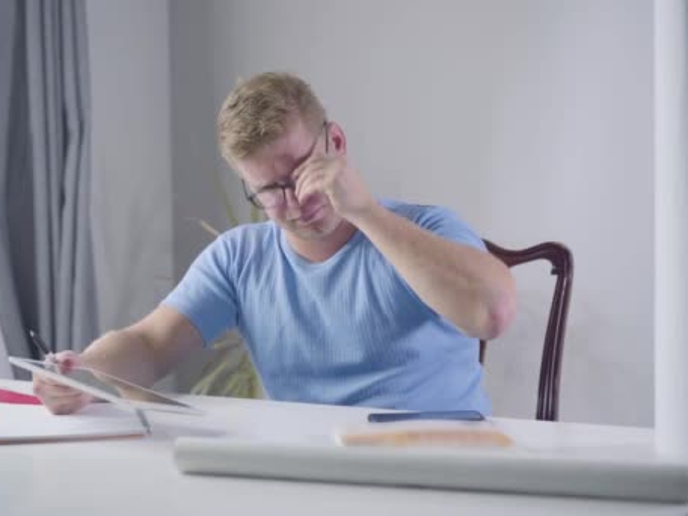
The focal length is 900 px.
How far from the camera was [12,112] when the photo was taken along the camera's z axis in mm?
2671

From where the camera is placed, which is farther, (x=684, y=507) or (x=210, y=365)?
(x=210, y=365)

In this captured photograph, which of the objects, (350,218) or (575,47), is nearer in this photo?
(350,218)

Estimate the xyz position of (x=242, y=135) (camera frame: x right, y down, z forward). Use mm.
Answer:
(-177, -214, 1556)

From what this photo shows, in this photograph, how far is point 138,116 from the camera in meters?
3.17

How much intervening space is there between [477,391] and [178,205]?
1.90 meters

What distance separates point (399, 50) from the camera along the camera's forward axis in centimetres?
276

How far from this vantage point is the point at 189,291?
1706 mm

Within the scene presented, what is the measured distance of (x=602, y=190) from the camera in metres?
2.43

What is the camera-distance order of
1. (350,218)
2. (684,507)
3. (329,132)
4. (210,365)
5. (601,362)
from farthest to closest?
(210,365) → (601,362) → (329,132) → (350,218) → (684,507)

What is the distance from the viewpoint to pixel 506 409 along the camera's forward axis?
263 centimetres

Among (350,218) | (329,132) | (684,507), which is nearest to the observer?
(684,507)

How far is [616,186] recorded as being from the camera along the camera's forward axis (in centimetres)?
240

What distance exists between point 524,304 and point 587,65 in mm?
679

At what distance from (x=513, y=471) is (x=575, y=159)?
1.85 metres

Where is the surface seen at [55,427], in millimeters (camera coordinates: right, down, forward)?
(-344, 202, 1061)

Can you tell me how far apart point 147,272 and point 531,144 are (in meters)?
1.44

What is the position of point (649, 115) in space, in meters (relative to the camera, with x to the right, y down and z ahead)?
(0.79, -0.37, 2.35)

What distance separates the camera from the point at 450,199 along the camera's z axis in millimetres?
2674

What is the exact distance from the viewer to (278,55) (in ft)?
9.97

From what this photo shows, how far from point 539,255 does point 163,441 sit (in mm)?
982

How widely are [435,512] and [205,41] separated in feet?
9.04
